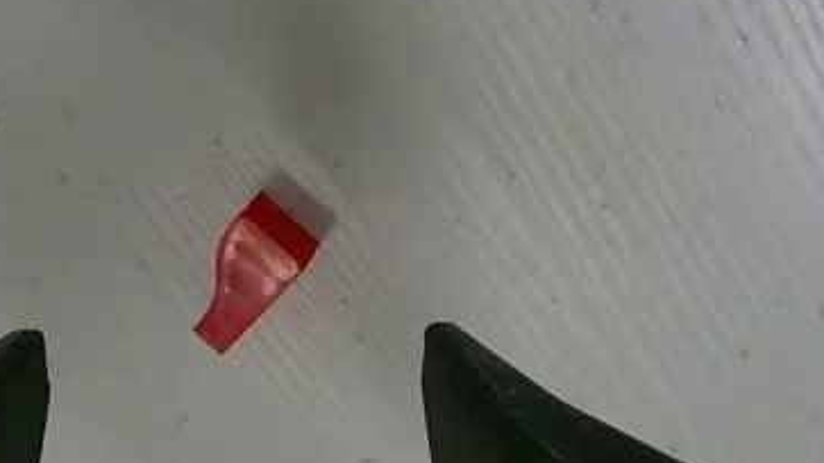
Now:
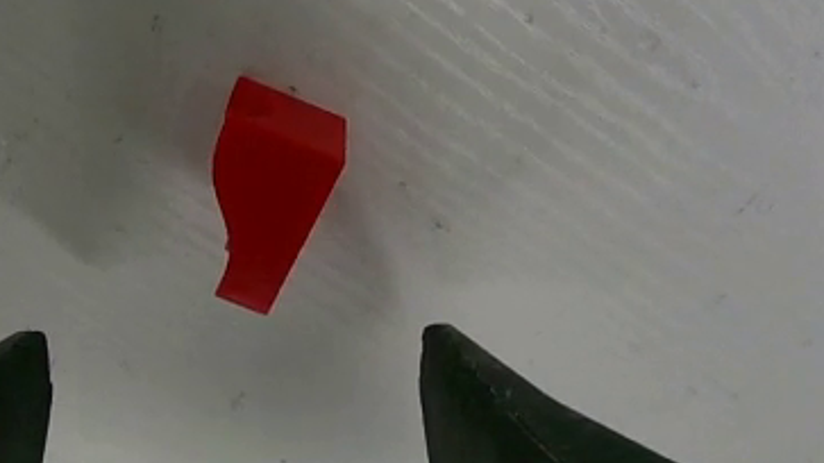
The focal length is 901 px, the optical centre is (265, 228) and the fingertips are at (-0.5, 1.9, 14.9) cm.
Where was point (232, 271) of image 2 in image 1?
[209, 316]
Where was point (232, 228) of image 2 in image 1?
[218, 288]
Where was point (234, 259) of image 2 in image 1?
[213, 309]
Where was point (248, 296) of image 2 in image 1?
[214, 337]
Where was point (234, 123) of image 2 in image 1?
[241, 223]
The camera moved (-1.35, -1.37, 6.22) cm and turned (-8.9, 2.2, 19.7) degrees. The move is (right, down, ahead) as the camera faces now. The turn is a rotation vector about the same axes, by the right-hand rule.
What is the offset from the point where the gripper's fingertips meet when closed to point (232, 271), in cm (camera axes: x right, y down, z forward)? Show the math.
Match in image 1: (209, 316)
Lens distortion: small
Corrected for the turn = (209, 316) rotated by (8.9, -2.2, -19.7) degrees = (184, 198)
Disparity in y = 198 − 271 = -73 px
Pixels from centre = 198 − 228 = -30 px
Depth = (focal length × move down − pixels from centre × move ahead) / disparity = (901 × (-1.37) − (-30) × 6.22) / (-73) = (-1234.37 − (-186.6)) / (-73) = -1047.77 / (-73) = 14.4 cm
Right of the camera = (x − centre x) × depth / focal length = (232 − 265) × 14.4 / 901 = -0.5 cm
Down from the camera = (y − centre y) × depth / focal length = (271 − 228) × 14.4 / 901 = 0.7 cm
Offset = (right, down, depth) − fingertips = (-0.5, 0.7, 14.4) − (-0.5, 1.9, 14.9) = (0.0, -1.2, -0.5) cm
Between the fingers? maybe
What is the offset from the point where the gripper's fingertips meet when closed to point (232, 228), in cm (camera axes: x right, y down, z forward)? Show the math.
Match in image 1: (218, 288)
Lens distortion: small
Corrected for the turn = (218, 288) rotated by (8.9, -2.2, -19.7) degrees = (183, 169)
Disparity in y = 169 − 228 = -59 px
Pixels from centre = 169 − 228 = -59 px
Depth = (focal length × move down − pixels from centre × move ahead) / disparity = (901 × (-1.37) − (-59) × 6.22) / (-59) = (-1234.37 − (-366.98)) / (-59) = -867.39 / (-59) = 14.7 cm
Right of the camera = (x − centre x) × depth / focal length = (232 − 265) × 14.7 / 901 = -0.5 cm
Down from the camera = (y − centre y) × depth / focal length = (228 − 228) × 14.7 / 901 = 0.0 cm
Offset = (right, down, depth) − fingertips = (-0.5, 0.0, 14.7) − (-0.5, 1.9, 14.9) = (0.0, -1.9, -0.2) cm
Between the fingers? maybe
